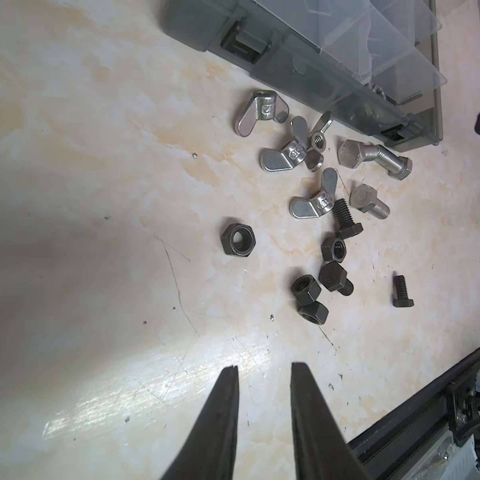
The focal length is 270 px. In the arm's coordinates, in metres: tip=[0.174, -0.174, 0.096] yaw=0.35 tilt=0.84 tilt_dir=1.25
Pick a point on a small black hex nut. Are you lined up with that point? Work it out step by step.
Small black hex nut: pixel (241, 247)
Spot straight below the gripper: (182, 339)
Offset right in the picture ~ 0.037 m
Offset up in the picture ~ 0.054 m
Picture right, in the arm's axes = (cos(yaw), sin(yaw)) = (cos(0.35), sin(0.35)) = (0.939, 0.343)
Picture up, in the arm's axes = (-sin(yaw), cos(yaw)) = (-0.343, 0.939)
Move = offset right * picture right + offset up * picture up = 0.037 * (0.939, 0.343) + 0.054 * (-0.343, 0.939) = (0.016, 0.063) m
Goal = tip + move = (0.174, -0.174) + (0.016, 0.063) = (0.190, -0.111) m
Length of the move = sqrt(0.016**2 + 0.063**2) = 0.065 m
Lined up (within 0.02 m)? 0.065 >= 0.02, so no
